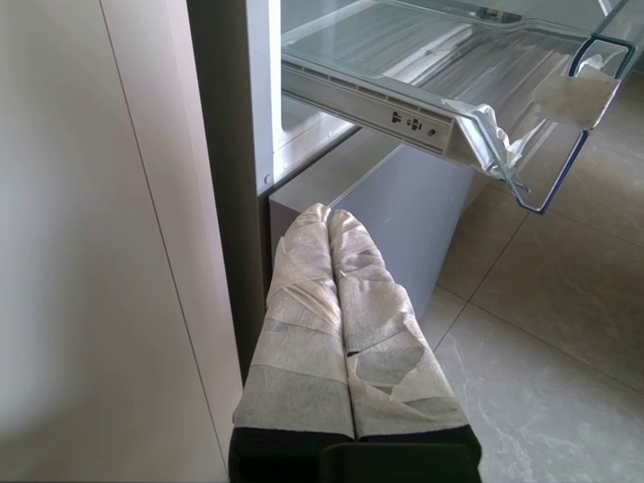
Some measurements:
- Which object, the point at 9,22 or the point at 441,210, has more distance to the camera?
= point at 441,210
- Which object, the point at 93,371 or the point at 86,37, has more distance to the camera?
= point at 93,371
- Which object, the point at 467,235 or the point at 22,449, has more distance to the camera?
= point at 467,235
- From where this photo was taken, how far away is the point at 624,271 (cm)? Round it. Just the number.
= 152
